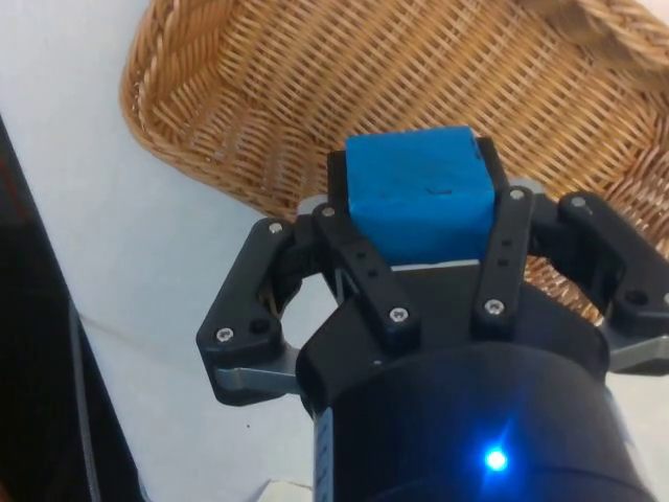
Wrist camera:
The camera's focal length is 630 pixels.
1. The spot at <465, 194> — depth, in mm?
178 millimeters.
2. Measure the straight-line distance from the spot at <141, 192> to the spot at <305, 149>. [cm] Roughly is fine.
Close to 13 centimeters.
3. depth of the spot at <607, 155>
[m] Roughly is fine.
I'd estimate 0.37 meters.
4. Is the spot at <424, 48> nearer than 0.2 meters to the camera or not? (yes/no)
No.
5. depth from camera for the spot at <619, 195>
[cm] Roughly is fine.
Around 38 centimeters.
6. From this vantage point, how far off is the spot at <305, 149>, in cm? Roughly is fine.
Roughly 37 centimeters from the viewpoint.
